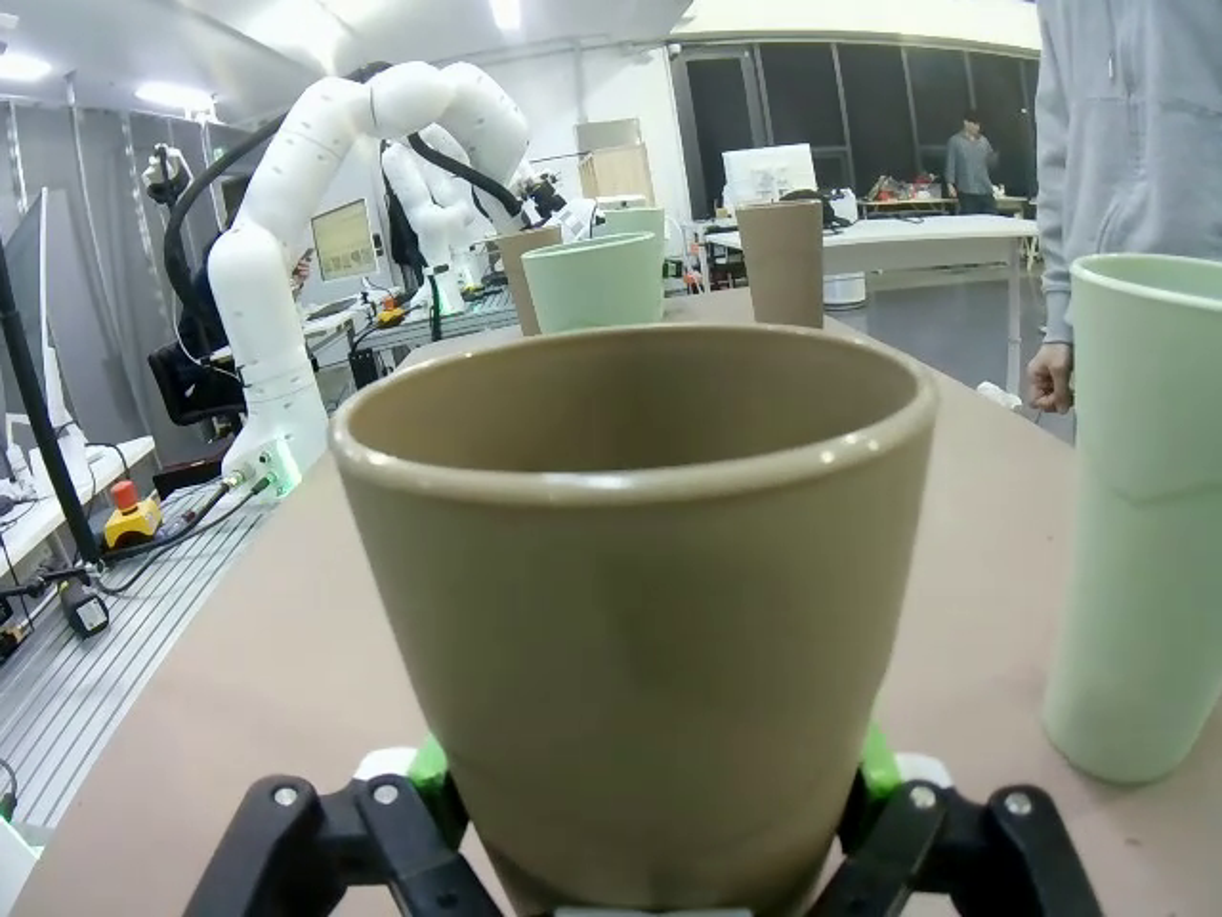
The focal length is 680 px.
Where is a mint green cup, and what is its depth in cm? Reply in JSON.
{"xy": [596, 281], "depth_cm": 39.5}
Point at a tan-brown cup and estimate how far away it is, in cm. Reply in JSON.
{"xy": [617, 524], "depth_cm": 5.6}
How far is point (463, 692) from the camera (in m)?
0.071
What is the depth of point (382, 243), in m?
3.242
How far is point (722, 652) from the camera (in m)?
0.061
